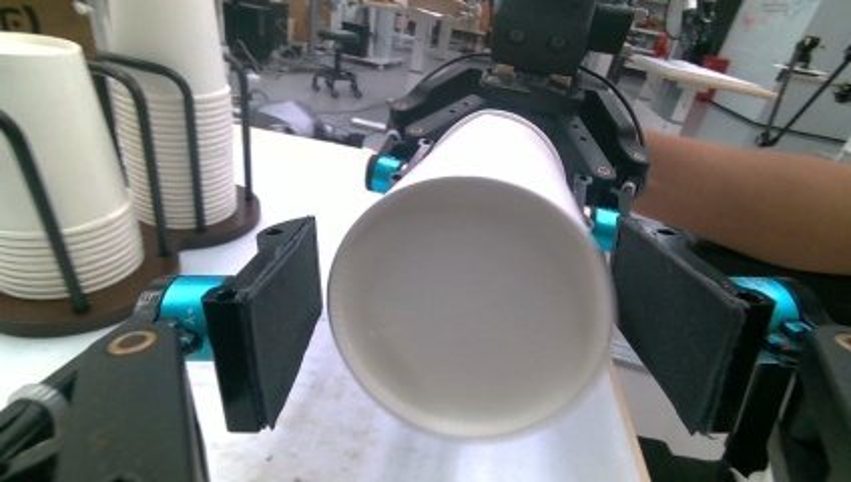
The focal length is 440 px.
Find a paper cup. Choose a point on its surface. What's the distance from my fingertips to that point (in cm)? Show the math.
Where the fingertips would meet: pixel (462, 269), depth ≈ 11.4 cm
Paper cup: pixel (470, 300), depth ≈ 8.5 cm
Forward = object depth − fingertip depth = 8.5 − 11.4 = -2.9 cm
Right of the fingertips ≈ -0.1 cm
Down from the fingertips ≈ 0.4 cm
Total distance = √(forward² + right² + down²) = √((-2.9)² + (-0.1)² + 0.4²) = 2.9 cm
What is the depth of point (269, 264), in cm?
8.2
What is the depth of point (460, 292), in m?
0.09
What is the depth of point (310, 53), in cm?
366.3
